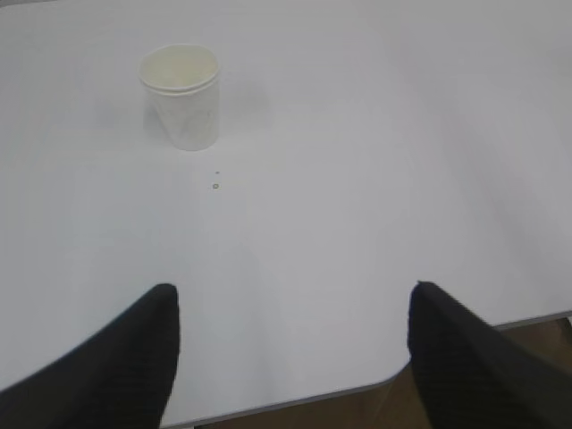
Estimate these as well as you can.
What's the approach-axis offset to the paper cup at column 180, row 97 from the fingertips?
30.9 centimetres
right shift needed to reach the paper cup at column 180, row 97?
Nope
